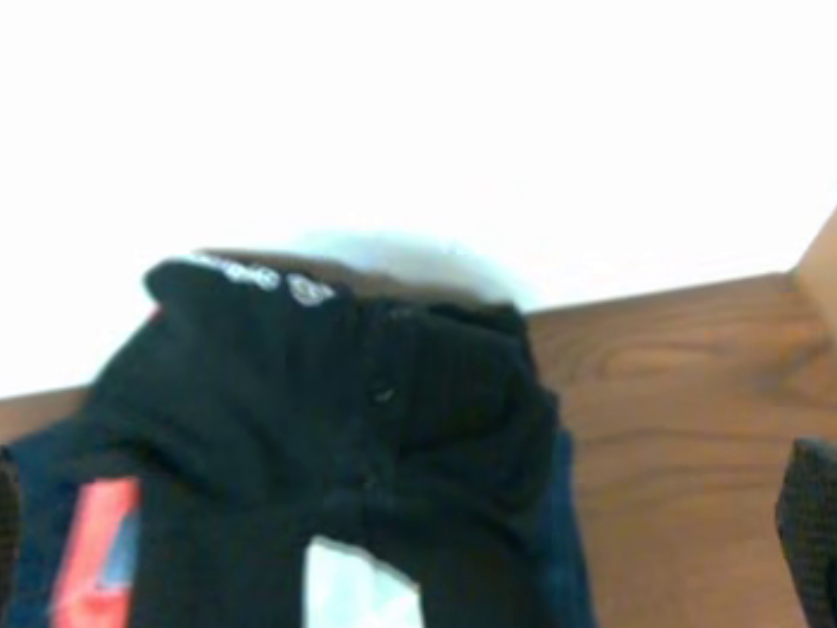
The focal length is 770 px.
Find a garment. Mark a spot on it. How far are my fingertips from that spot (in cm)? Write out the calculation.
Where the fingertips would meet: pixel (390, 506), depth ≈ 9.5 cm
Garment: pixel (307, 412), depth ≈ 36.6 cm
Ahead = object depth − fingertip depth = 36.6 − 9.5 = 27.1 cm
Right of the fingertips ≈ -4.0 cm
Down from the fingertips ≈ 5.5 cm
Distance = √(ahead² + right² + down²) = √(27.1² + (-4.0)² + 5.5²) = 27.9 cm
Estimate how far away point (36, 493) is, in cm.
40.5
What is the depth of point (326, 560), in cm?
32.8
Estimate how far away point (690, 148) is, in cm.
48.6
